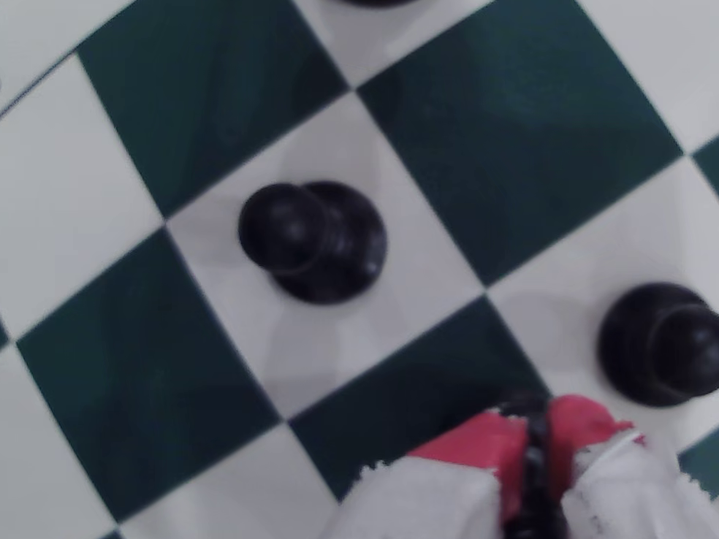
> I'd like the distance from the camera to the spot at pixel <101, 36>. Give it in inches. Round it.
about 6 inches
> I'd like the distance from the camera to the spot at pixel <503, 203>. Give it in inches. Round it.
about 5 inches
> I'd like the distance from the camera to the spot at pixel <60, 73>. Give it in inches. Round it.
about 6 inches
> I'd like the distance from the camera to the spot at pixel <188, 207>. Give it in inches. Round it.
about 6 inches
> I'd like the distance from the camera to the spot at pixel <248, 19>. Give it in inches. Round it.
about 6 inches
> I'd like the distance from the camera to the spot at pixel <36, 201>. Give it in inches. Round it.
about 6 inches
